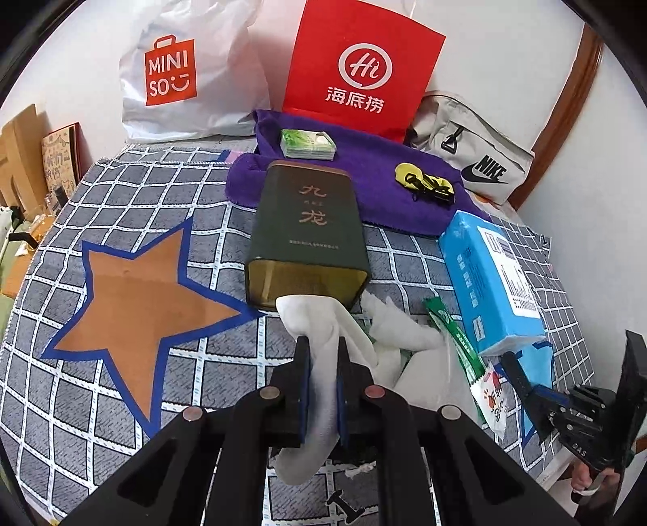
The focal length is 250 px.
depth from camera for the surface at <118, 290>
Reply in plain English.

The distance from the camera to the surface at <118, 290> is 0.157 metres.

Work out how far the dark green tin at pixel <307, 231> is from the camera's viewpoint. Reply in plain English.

The camera is separated from the dark green tin at pixel <307, 231> by 0.157 metres.

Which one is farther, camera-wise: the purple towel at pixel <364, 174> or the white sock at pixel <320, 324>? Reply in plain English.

Between the purple towel at pixel <364, 174> and the white sock at pixel <320, 324>, the one lying at greater depth is the purple towel.

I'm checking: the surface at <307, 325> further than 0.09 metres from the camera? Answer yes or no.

Yes.

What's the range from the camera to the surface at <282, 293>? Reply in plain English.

Measured from the camera, the surface at <282, 293> is 0.171 metres away.

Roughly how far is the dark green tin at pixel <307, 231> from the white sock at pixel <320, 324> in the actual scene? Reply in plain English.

Measured in 3D, the distance from the dark green tin at pixel <307, 231> to the white sock at pixel <320, 324> is 0.066 metres.

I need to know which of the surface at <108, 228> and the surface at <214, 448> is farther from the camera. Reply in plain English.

Comparing the surface at <214, 448> and the surface at <108, 228>, the more distant object is the surface at <108, 228>.

